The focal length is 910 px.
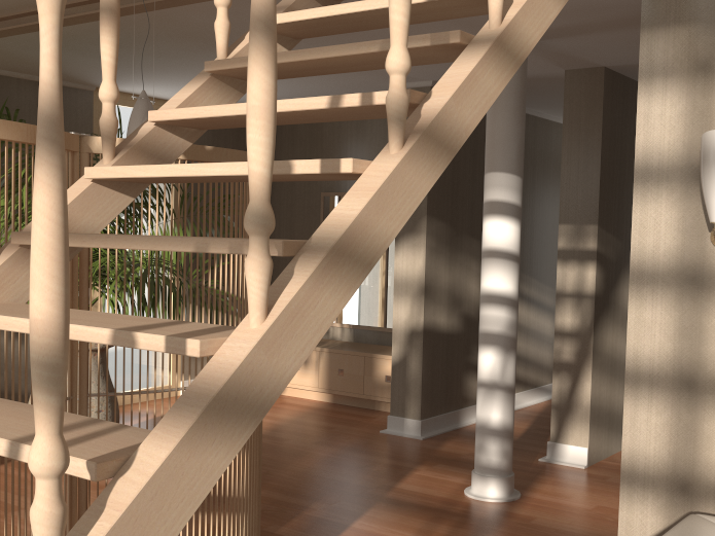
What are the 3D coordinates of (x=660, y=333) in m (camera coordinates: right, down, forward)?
(0.99, 0.22, 2.96)

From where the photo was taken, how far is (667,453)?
295 centimetres

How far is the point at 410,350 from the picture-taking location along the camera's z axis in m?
6.22

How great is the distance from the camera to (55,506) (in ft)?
4.10

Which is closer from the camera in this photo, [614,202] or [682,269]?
[682,269]

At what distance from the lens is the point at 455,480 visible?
16.7 feet

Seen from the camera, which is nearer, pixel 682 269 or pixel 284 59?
pixel 284 59

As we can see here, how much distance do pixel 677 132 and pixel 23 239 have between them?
2001 mm

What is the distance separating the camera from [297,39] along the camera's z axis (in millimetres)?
3025

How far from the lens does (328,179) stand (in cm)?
212

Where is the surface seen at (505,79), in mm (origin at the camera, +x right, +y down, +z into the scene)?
(363, -460, 2243)

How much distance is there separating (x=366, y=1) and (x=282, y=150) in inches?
225

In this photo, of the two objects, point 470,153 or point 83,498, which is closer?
point 83,498

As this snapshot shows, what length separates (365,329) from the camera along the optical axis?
25.4ft

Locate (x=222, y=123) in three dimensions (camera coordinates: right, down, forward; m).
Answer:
(-0.37, -0.40, 2.54)

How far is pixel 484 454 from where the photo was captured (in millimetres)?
4773

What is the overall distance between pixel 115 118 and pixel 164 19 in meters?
2.24

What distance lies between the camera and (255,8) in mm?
1560

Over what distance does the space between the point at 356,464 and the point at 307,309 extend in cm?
393

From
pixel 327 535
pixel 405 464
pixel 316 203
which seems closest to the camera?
pixel 327 535

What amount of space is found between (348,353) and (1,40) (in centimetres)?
339

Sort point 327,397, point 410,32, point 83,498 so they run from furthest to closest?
1. point 327,397
2. point 410,32
3. point 83,498

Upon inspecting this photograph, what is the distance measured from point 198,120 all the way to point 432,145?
79 cm
